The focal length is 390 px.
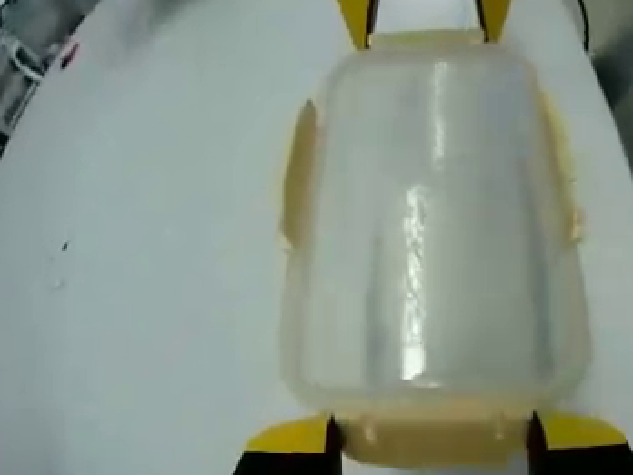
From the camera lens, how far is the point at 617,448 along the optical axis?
6.0 centimetres

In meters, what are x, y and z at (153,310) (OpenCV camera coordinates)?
(-0.151, 0.062, 0.323)

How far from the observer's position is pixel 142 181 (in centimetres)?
40.1

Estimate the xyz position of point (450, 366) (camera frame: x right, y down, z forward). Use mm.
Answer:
(63, 64, 173)

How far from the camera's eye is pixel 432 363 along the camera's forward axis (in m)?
0.177

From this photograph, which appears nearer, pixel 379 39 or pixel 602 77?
pixel 379 39

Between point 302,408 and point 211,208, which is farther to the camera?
point 211,208

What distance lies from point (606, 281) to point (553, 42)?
240 mm

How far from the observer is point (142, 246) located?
36.0 centimetres

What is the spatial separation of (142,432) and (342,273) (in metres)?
0.241

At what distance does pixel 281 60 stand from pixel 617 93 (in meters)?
0.350

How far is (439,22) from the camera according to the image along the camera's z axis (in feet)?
1.122

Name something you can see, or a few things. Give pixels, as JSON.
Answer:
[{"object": "clear plastic food container", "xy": [432, 235]}]

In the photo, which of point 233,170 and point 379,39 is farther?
point 233,170

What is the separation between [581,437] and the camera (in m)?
0.070

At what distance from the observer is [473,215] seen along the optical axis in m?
0.197

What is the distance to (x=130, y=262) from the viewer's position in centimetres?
35.9

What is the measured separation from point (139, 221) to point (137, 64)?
33.8cm
